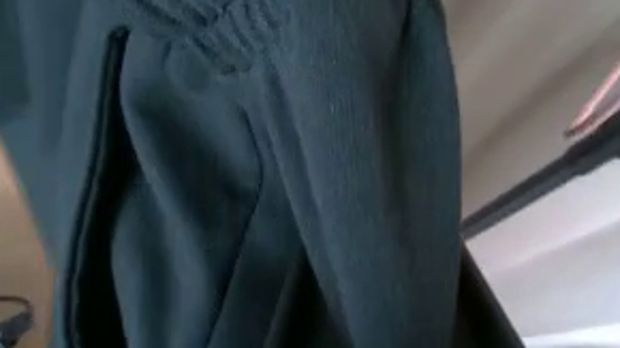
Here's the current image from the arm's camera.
Query: Tell me the distance from the viewpoint to the spot at pixel column 479, row 43.
Result: 930 mm
Query: how far the spot at pixel column 31, row 274 from the spot at pixel column 5, row 238
Result: 75 mm
Query: What distance separates the spot at pixel column 582, row 163 from the camera?
Result: 550 mm
